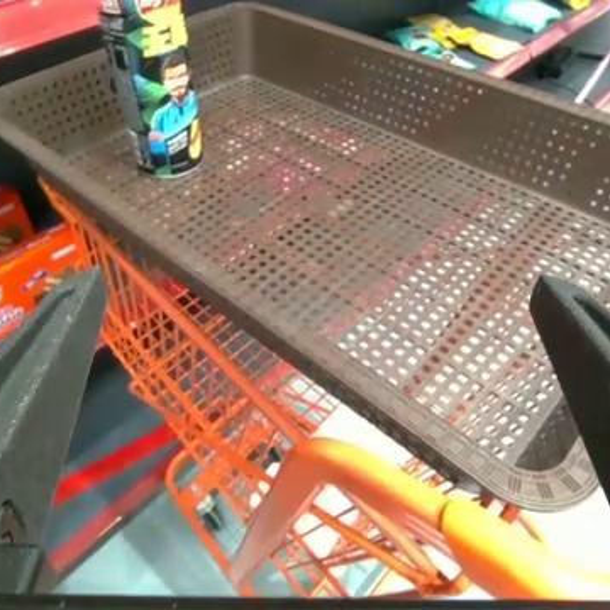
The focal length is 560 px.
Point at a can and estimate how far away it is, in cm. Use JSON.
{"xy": [144, 31], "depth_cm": 40.3}
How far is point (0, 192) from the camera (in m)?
0.73
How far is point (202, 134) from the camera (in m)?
0.55
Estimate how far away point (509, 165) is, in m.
0.51
